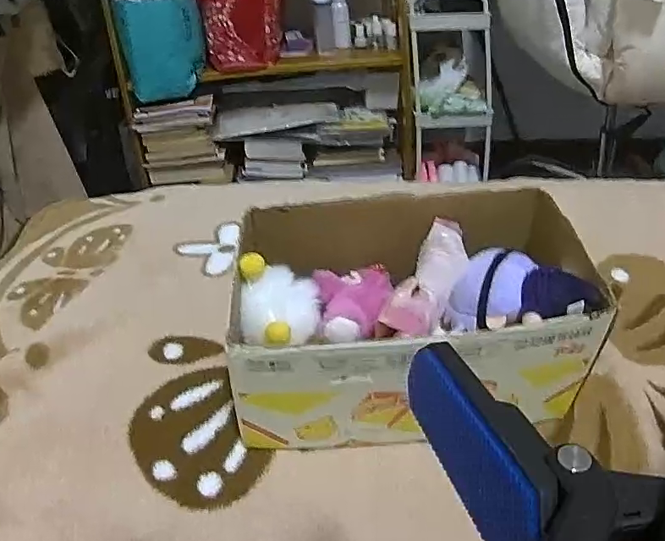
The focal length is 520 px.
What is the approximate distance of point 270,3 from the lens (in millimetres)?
1055

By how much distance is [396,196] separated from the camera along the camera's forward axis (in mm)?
393

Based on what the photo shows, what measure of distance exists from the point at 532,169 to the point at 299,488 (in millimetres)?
1278

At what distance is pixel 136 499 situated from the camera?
31.0cm

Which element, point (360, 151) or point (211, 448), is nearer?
point (211, 448)

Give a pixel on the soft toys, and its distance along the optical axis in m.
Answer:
[401, 300], 0.321 m

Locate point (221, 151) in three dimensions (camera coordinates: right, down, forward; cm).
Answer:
(-26.7, -28.9, 122.4)

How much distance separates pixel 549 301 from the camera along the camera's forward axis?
0.995ft

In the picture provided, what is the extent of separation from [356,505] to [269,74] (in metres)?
1.076

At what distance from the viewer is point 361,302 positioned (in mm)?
341

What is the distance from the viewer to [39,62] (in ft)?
3.235

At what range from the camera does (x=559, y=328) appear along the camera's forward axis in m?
0.291

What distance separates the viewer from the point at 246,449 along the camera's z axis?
13.80 inches

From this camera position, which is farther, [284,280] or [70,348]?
[70,348]

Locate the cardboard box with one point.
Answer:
(409, 398)

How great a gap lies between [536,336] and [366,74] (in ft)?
3.490

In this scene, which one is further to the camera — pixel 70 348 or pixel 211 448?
pixel 70 348

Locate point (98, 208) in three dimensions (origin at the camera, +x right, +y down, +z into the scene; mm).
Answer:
(-316, -81, 655)

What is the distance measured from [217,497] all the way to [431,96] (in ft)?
3.479
